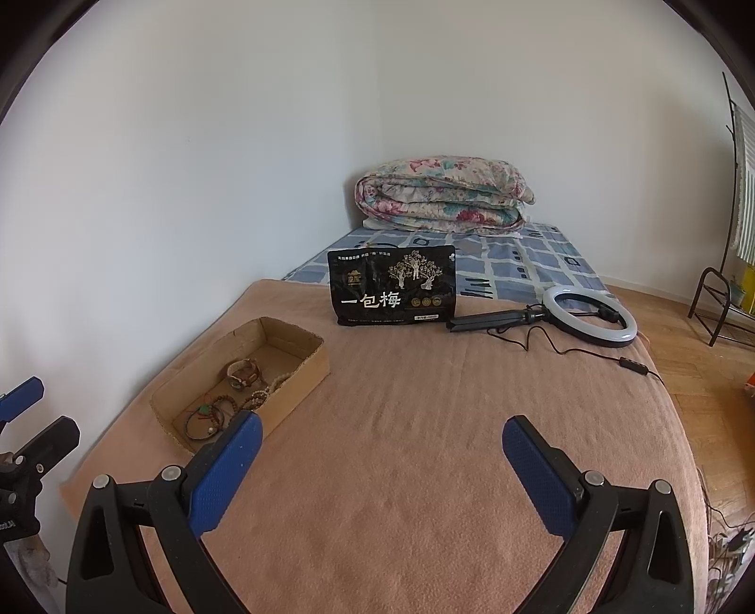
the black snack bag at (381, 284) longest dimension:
23.4 cm
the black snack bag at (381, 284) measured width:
14.6 cm
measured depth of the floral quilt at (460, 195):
105.3 cm
